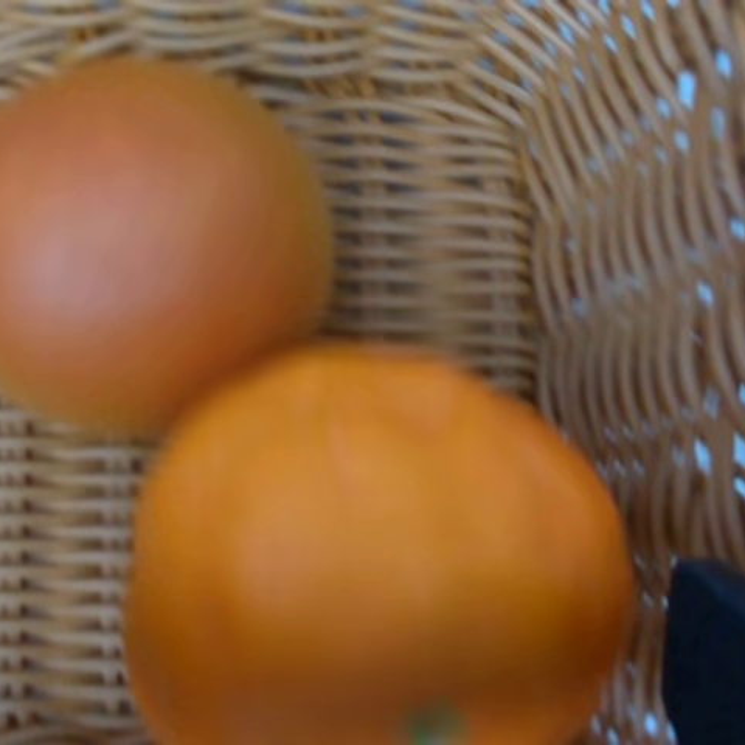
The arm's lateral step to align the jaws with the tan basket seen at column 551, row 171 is 4.8 cm to the right.
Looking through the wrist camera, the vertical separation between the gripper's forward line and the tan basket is 4.1 cm up.
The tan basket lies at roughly 18.4 cm from the camera.
